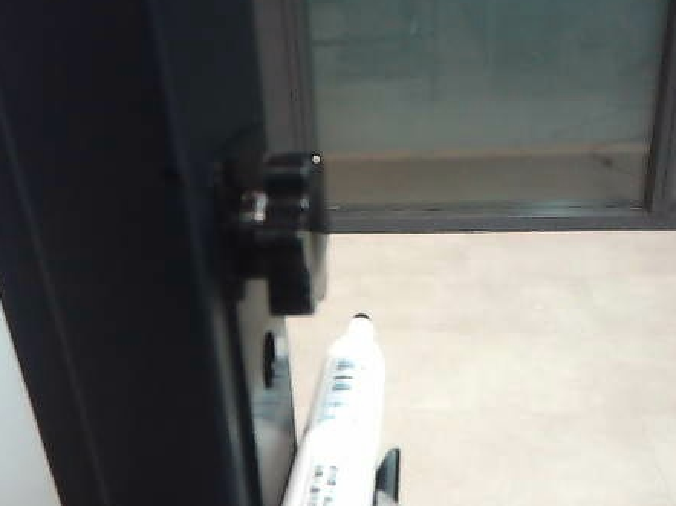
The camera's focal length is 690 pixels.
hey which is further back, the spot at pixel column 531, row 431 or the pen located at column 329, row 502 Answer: spot at pixel column 531, row 431
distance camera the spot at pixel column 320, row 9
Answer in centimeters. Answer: 199.0
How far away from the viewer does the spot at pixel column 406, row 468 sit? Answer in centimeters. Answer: 129.7
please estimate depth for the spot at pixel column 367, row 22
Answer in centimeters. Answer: 199.9
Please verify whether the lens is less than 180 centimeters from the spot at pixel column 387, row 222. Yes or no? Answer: no
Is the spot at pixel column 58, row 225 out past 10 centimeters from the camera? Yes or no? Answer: no
